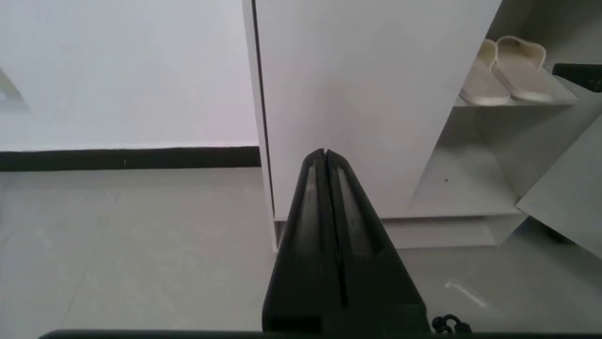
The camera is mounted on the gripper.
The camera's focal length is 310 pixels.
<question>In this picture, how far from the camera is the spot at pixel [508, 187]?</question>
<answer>0.510 meters.</answer>
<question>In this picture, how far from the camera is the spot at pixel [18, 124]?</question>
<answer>0.592 meters.</answer>
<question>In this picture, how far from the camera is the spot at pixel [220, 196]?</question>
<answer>0.648 meters.</answer>
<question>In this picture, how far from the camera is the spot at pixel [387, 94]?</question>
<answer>0.315 meters.</answer>
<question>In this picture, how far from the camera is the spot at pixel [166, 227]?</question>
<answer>0.606 meters.</answer>
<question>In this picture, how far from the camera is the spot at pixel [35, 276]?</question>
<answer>0.547 meters.</answer>
